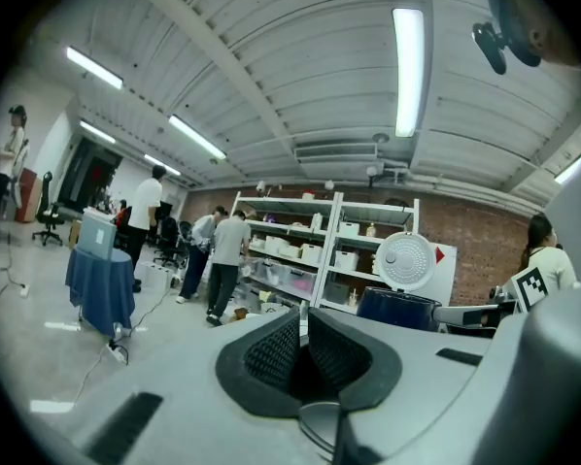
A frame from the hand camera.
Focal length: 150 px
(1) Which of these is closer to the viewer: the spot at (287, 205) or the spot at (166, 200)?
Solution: The spot at (287, 205), it seems.
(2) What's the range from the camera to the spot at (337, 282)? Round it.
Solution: The spot at (337, 282) sits about 2.1 meters away.
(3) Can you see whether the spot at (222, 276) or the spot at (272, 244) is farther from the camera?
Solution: The spot at (272, 244).
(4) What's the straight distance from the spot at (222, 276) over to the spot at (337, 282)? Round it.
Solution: My estimate is 1.6 meters.
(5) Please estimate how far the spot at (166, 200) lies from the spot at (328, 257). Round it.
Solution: About 6.0 meters apart.
